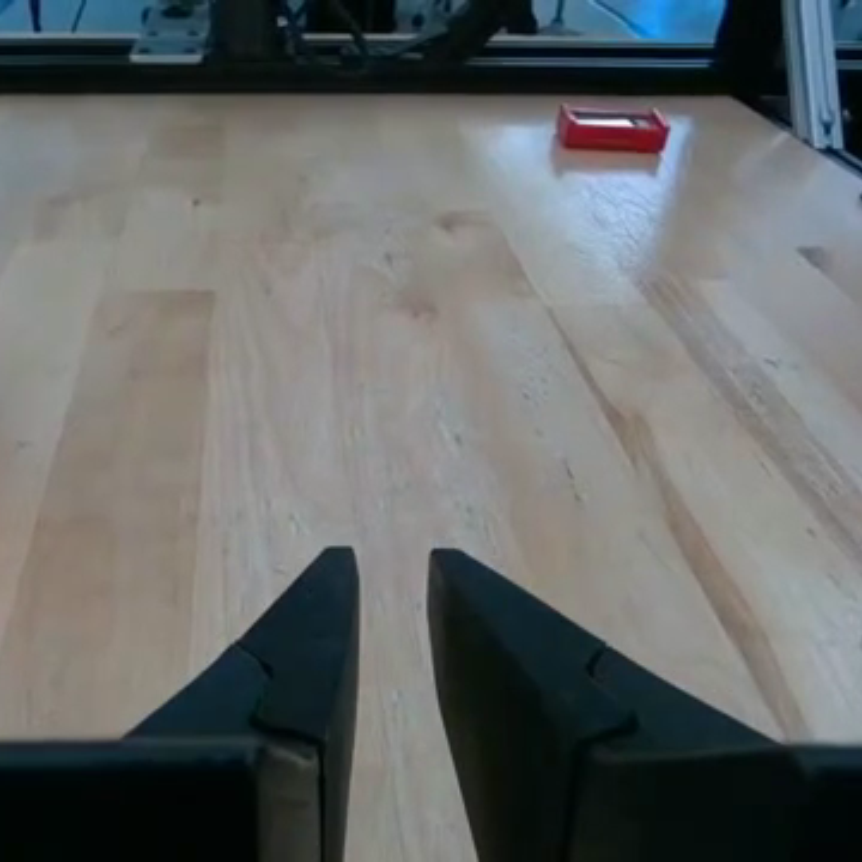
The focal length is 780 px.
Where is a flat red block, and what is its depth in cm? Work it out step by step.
Position in the image: (614, 128)
Opposite edges: (556, 128), (666, 132)
Apparent span = √((666 − 556)² + (132 − 128)²) = 110 px
Actual span ≈ 6.4 cm
Distance = focal length × actual span / apparent span = 780 × 6.4 / 110 = 45.4 cm
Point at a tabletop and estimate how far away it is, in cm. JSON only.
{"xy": [506, 360], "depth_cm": 29.4}
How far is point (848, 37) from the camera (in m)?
0.579
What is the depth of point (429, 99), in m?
0.537
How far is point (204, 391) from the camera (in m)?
0.275
